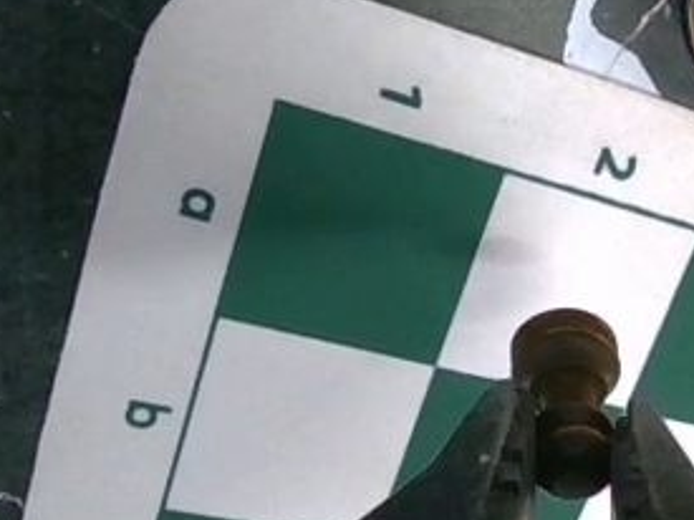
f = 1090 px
The range from the camera to pixel (261, 49) is 17 cm.
Relative to the camera, pixel (399, 112) sits at a depth of 17 cm.
In this image, the depth of pixel (230, 283) is roughly 18 cm.
The camera sees pixel (39, 180) at a depth of 17 cm.
The camera sees pixel (508, 276) at a depth of 18 cm.
The camera depth at pixel (11, 329) is 18 cm.
The camera depth at pixel (399, 122) is 17 cm.
The 3D distance between pixel (399, 112) and pixel (230, 283) comes to 4 cm.
